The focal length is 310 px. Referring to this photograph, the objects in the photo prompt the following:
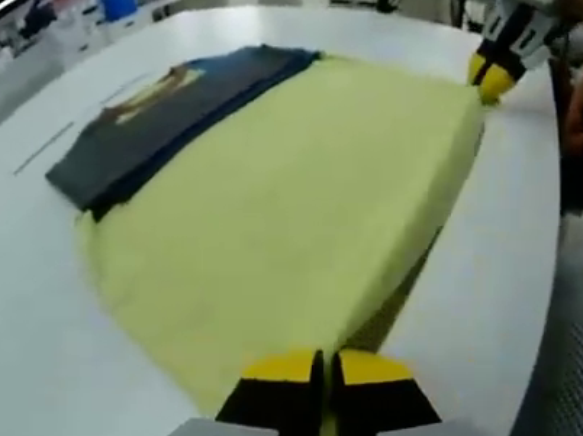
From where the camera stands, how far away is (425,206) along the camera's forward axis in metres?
0.175

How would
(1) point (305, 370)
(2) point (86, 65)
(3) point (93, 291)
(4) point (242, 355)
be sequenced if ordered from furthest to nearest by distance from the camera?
1. (2) point (86, 65)
2. (3) point (93, 291)
3. (4) point (242, 355)
4. (1) point (305, 370)

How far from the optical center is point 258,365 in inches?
3.77

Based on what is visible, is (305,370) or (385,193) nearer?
(305,370)

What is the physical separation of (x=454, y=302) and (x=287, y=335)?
0.279 feet

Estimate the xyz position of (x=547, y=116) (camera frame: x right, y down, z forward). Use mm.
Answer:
(278, -116, 239)

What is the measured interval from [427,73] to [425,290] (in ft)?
0.938

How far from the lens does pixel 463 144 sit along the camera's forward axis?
0.212 m

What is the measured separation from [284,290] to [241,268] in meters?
0.029

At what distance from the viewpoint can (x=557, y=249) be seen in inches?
5.58

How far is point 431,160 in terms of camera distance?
0.203 metres

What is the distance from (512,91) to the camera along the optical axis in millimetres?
277

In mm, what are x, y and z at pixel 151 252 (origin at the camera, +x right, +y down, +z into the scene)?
(-91, 22, 184)

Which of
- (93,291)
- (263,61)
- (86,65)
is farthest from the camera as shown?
(86,65)

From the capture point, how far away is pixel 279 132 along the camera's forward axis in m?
0.250

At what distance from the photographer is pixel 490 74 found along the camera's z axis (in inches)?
9.18

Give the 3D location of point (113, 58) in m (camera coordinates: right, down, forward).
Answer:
(-0.455, -0.393, 0.601)

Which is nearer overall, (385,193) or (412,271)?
(412,271)

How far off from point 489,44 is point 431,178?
19.3 centimetres

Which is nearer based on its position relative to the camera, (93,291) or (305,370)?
(305,370)

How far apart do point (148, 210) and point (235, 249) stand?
8.3cm

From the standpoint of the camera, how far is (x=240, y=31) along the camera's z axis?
519 millimetres

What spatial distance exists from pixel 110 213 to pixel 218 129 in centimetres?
11.9
